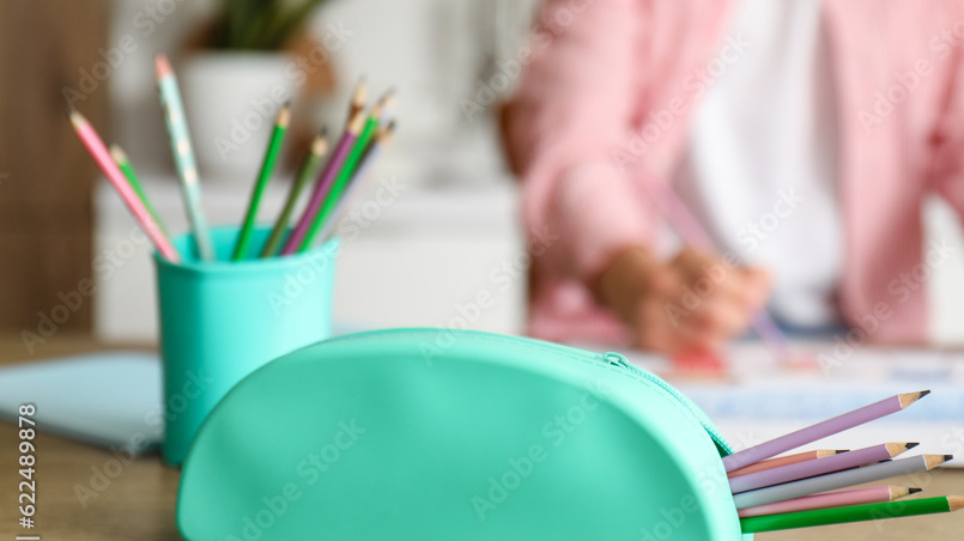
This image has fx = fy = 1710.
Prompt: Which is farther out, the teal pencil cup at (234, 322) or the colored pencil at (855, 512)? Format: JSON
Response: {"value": "teal pencil cup"}

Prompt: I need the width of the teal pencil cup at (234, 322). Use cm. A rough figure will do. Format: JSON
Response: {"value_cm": 6}

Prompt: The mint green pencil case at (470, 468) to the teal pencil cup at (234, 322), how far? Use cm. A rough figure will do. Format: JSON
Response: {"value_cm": 17}

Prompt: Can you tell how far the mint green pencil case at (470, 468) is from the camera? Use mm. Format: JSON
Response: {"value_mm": 569}

